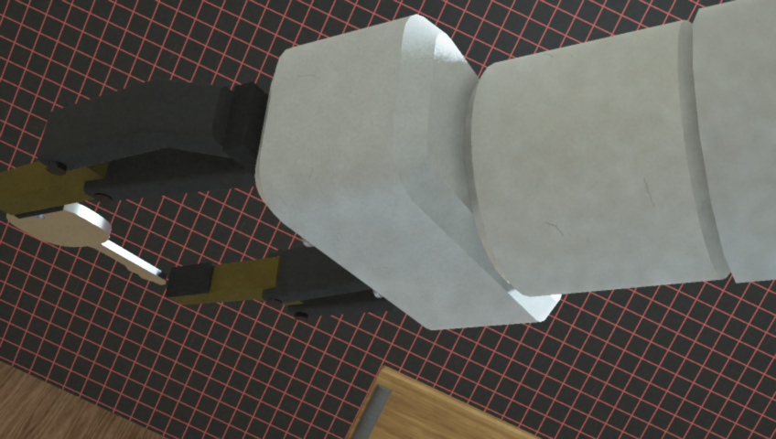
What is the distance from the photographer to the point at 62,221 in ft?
0.82

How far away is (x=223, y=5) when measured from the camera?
96.35 inches

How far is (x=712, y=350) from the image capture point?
8.325ft

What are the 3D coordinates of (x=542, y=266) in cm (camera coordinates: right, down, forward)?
(3.2, 1.0, 18.4)

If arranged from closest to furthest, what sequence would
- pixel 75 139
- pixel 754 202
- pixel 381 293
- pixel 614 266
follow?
pixel 754 202 → pixel 614 266 → pixel 75 139 → pixel 381 293

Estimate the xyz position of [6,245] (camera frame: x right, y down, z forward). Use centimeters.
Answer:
(-112.6, 7.7, 260.3)

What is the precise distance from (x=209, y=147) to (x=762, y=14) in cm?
11.4

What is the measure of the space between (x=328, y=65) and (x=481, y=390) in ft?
8.16

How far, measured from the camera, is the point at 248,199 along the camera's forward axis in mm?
2538

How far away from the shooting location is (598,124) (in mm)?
170

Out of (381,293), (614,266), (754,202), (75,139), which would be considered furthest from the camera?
(381,293)

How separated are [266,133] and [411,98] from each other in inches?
1.31

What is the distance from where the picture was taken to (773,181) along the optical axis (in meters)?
0.15

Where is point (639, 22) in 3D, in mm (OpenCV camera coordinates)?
(682, -535, 2392)

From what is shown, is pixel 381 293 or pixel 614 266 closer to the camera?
pixel 614 266

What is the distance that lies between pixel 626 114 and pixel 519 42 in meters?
2.32

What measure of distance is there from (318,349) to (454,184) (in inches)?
97.07

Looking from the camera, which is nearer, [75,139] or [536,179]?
[536,179]

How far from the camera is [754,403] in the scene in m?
2.56

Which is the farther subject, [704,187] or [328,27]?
[328,27]

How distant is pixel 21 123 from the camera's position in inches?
99.89

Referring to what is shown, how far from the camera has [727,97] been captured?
158mm

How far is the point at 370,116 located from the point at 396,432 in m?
1.42
